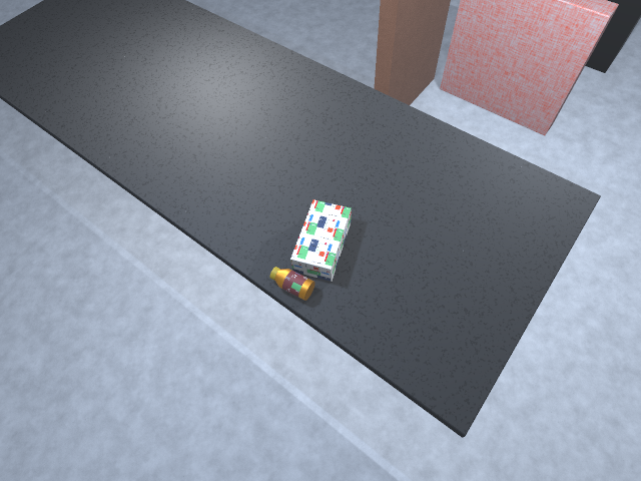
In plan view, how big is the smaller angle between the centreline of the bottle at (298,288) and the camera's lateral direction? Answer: 29 degrees
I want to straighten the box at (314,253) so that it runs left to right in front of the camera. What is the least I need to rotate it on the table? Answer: 73 degrees
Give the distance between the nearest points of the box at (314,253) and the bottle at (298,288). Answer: 0.9cm
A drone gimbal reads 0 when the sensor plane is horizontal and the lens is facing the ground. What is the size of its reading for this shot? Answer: 30 degrees
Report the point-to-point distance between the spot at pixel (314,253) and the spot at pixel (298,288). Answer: 8.7cm
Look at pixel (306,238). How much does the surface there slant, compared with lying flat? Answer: 0 degrees
